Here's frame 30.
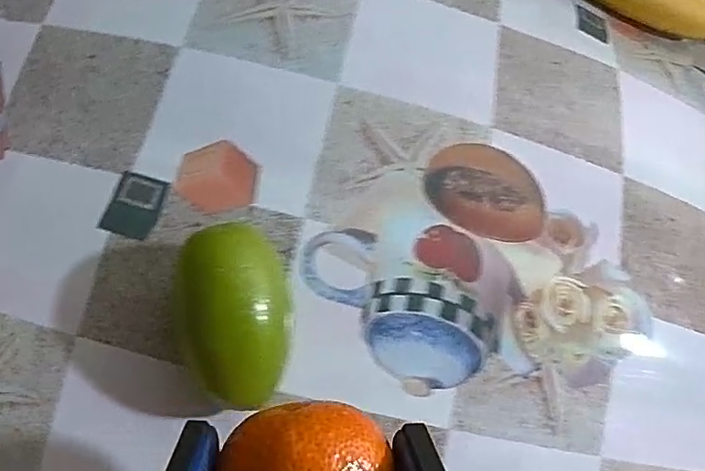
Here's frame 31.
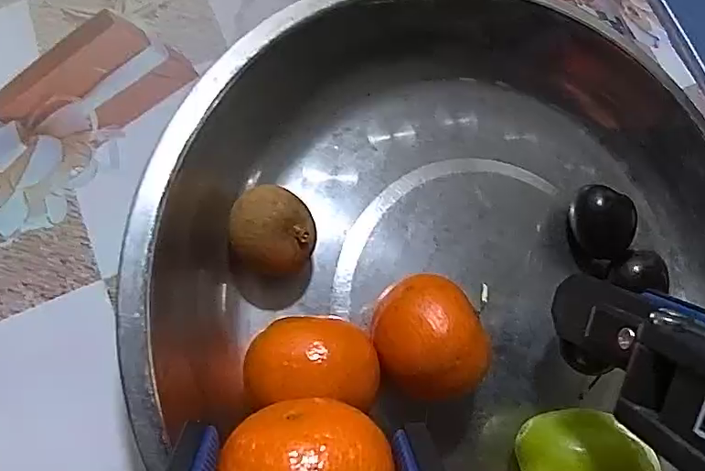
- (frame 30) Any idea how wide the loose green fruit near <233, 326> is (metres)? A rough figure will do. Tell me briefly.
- My estimate is 0.03 meters.
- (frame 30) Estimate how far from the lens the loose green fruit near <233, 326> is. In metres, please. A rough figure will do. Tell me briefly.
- Roughly 0.15 meters.
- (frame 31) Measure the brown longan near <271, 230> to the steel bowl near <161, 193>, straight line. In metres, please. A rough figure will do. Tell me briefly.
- Roughly 0.03 meters.
